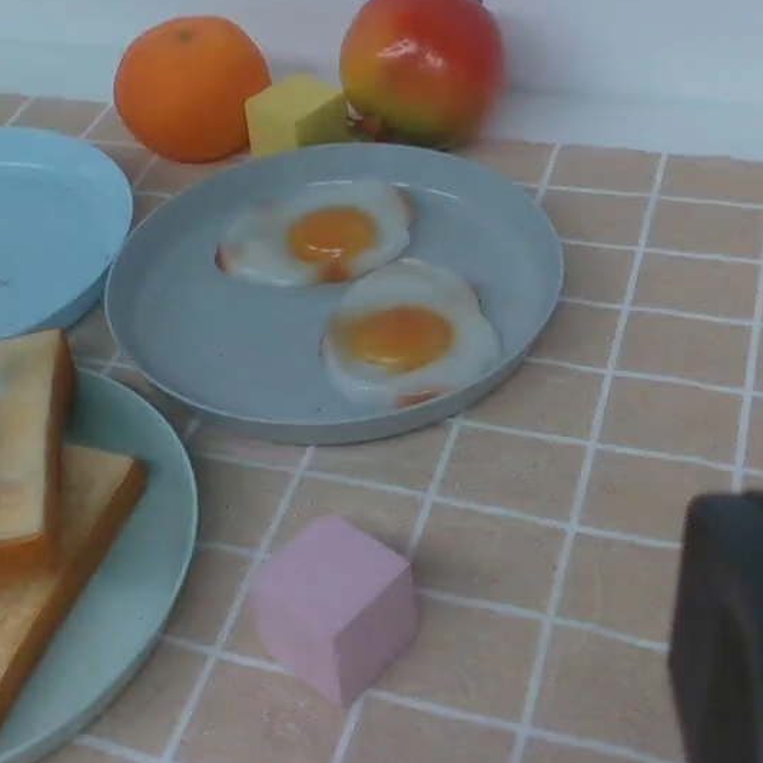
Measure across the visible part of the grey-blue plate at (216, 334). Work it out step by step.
Real span ≈ 18.1 cm
Edges: (106, 293), (557, 293)
Span in the image = 557 − 106 = 451 px
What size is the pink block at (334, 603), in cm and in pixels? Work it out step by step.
Real span ≈ 4.7 cm
Edges: (277, 552), (394, 658)
Span in the image = √((394 − 277)² + (658 − 552)²) = 158 px
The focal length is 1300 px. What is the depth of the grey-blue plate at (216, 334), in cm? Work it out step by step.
Distance from the camera = focal length × real span / span in the image = 1300 × 18.1 / 451 = 52.2 cm
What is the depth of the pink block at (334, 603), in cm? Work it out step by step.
Distance from the camera = focal length × real span / span in the image = 1300 × 4.7 / 158 = 38.7 cm
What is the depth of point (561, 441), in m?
0.459
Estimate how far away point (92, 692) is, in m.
0.394
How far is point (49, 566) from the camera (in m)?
0.398
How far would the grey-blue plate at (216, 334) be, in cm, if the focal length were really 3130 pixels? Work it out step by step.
Distance from the camera = focal length × real span / span in the image = 3130 × 18.1 / 451 = 125.6 cm
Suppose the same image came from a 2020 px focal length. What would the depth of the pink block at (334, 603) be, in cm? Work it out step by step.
Distance from the camera = focal length × real span / span in the image = 2020 × 4.7 / 158 = 60.1 cm
